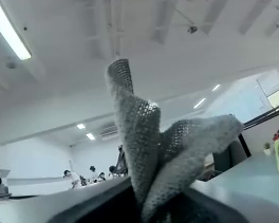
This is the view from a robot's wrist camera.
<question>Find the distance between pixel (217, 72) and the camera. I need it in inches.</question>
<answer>139.1 in</answer>
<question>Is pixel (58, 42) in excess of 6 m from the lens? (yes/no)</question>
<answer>No</answer>
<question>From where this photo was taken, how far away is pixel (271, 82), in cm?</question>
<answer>433.4 cm</answer>
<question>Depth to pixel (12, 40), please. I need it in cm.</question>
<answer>156.4 cm</answer>
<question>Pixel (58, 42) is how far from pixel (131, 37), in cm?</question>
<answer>151.4 cm</answer>
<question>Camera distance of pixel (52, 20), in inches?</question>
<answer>86.5 in</answer>
